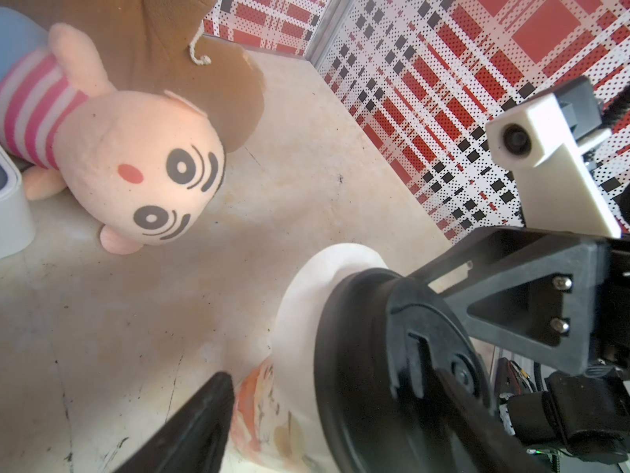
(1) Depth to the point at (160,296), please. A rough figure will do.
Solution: 24 cm
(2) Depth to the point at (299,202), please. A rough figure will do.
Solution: 39 cm
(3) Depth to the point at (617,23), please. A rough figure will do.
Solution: 39 cm
